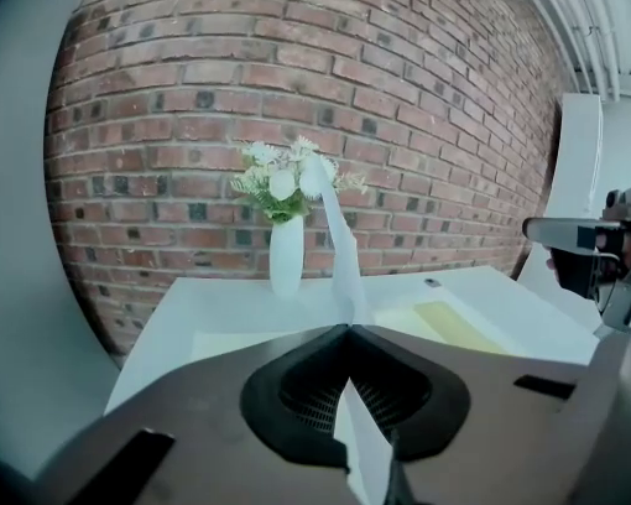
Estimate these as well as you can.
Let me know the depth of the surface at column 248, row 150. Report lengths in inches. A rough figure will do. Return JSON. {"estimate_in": 9}
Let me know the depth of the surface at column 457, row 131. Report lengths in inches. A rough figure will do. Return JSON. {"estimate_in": 16}
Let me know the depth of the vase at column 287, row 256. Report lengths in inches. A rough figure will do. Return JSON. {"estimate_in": 15}
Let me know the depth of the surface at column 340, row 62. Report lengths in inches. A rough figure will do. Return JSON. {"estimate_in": 11}
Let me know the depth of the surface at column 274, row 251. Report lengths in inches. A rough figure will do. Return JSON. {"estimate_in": 15}
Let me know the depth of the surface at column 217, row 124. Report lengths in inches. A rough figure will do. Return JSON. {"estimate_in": 12}
